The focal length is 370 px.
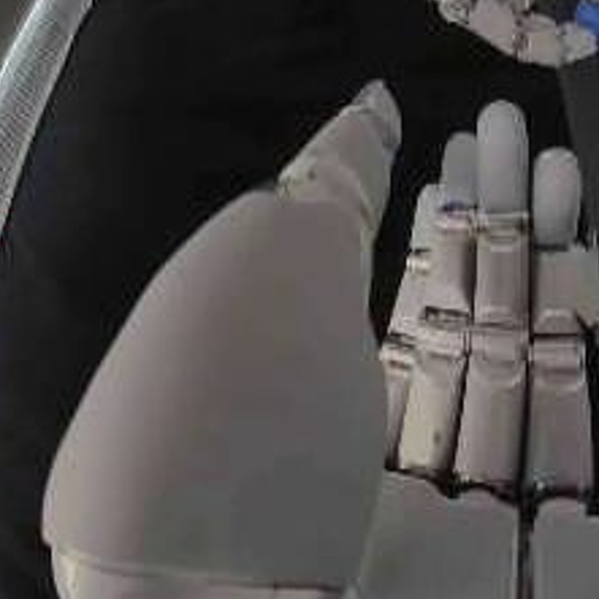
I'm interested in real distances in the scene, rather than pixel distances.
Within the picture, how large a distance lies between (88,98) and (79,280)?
1.830ft

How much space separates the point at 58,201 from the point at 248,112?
64.9 centimetres

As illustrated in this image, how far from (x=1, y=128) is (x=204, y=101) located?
0.827m

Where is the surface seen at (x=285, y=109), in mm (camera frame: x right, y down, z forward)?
(-33, -343, 786)

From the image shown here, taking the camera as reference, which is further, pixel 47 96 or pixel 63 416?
pixel 47 96

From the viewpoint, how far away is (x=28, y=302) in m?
0.916

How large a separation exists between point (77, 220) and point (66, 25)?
84.0cm

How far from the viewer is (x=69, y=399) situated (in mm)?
803

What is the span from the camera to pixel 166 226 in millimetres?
816

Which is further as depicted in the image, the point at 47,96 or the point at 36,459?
the point at 47,96

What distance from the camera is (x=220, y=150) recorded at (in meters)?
0.817

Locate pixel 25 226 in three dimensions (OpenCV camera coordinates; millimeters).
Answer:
(-899, -170, 1004)

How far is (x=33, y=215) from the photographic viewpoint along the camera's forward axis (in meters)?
1.002

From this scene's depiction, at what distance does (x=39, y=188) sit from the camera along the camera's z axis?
1026 mm

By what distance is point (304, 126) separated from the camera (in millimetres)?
757

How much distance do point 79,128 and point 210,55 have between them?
49.8 cm

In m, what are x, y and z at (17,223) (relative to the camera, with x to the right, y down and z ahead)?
(-0.958, -0.182, 1.025)

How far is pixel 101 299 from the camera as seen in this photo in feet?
2.725

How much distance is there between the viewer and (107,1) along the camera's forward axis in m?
1.228

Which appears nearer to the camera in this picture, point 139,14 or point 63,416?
point 63,416

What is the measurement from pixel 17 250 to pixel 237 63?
33.41 inches
